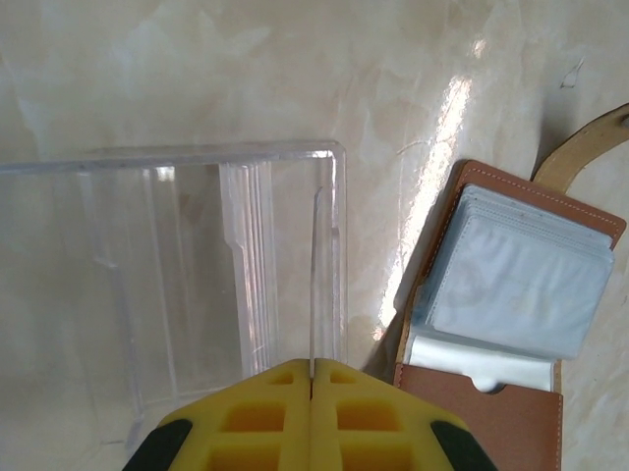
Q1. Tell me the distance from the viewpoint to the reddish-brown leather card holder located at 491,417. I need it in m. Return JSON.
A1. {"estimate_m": 0.191}

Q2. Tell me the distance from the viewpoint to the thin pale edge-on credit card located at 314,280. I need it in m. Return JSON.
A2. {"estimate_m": 0.172}

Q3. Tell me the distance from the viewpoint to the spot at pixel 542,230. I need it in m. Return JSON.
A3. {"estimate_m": 0.181}

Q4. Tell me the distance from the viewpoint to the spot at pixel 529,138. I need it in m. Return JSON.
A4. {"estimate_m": 0.181}

